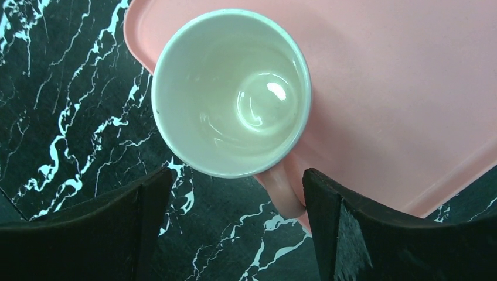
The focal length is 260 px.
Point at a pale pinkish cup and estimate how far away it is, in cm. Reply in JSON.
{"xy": [232, 91], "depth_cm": 17.3}
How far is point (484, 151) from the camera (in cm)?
18.0
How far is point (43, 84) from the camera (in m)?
0.296
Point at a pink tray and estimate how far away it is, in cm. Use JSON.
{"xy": [401, 54], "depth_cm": 18.7}
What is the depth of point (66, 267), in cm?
6.1
